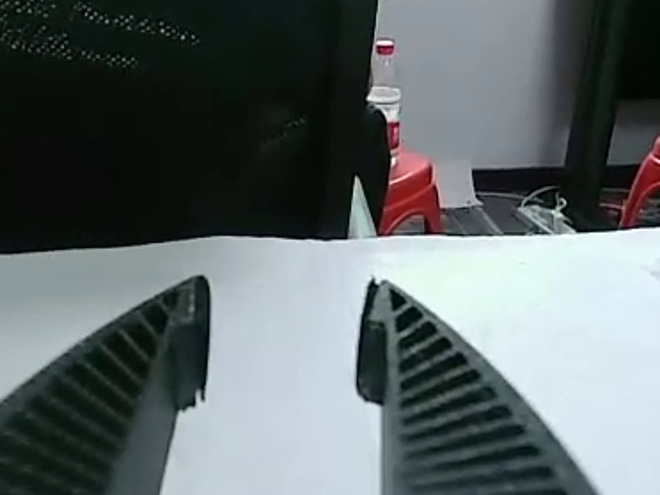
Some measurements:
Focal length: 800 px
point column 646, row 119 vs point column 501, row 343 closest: point column 501, row 343
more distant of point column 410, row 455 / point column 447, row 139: point column 447, row 139
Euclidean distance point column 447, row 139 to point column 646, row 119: 1.6 feet
